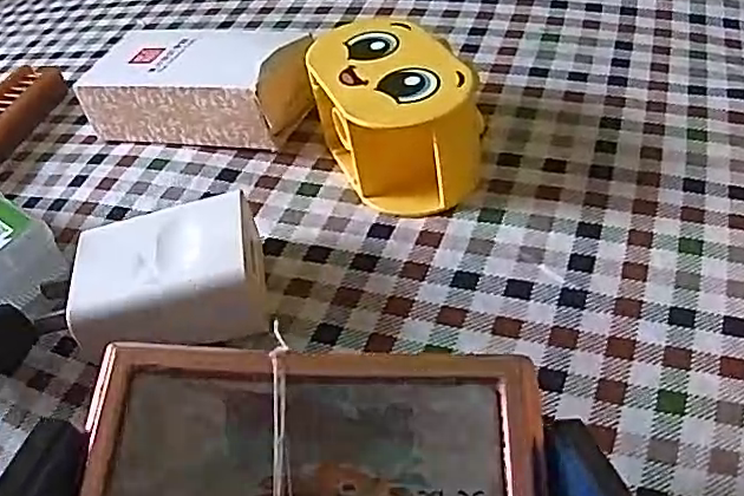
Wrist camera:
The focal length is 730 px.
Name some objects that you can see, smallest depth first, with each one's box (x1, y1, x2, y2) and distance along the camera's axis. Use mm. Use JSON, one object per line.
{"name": "white plastic charger", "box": [66, 191, 270, 360], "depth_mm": 173}
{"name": "yellow smiley toy", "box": [306, 17, 483, 216], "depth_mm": 185}
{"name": "white cardboard box", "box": [74, 30, 313, 151], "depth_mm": 216}

